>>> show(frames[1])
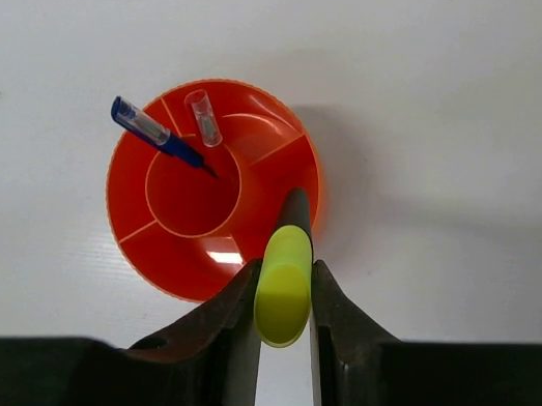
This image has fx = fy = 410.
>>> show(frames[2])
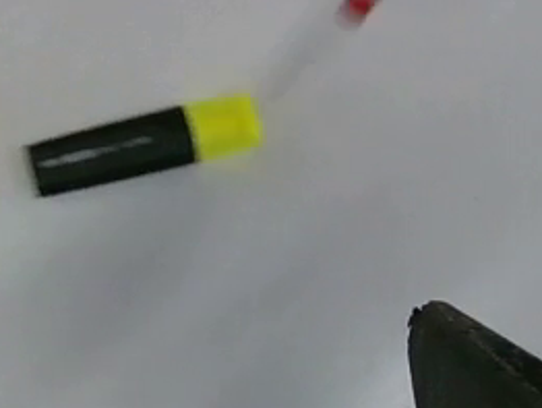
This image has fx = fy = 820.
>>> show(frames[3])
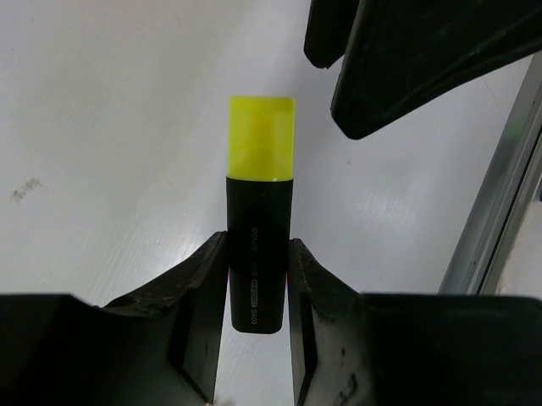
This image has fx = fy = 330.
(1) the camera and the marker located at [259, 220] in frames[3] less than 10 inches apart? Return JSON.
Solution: {"result": true}
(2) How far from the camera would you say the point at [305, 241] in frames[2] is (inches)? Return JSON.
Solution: {"result_in": 15.2}
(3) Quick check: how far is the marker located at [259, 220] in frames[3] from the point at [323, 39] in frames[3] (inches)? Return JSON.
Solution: {"result_in": 3.2}
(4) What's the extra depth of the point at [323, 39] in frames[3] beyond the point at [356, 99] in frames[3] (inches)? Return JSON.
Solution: {"result_in": 2.1}
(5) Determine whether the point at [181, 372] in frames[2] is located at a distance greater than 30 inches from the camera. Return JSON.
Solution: {"result": false}
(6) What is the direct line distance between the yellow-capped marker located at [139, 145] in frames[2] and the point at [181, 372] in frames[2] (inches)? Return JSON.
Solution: {"result_in": 4.0}
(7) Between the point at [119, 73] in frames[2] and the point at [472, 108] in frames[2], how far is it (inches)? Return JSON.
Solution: {"result_in": 7.2}
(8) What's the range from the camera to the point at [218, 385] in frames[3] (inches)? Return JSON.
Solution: {"result_in": 11.6}
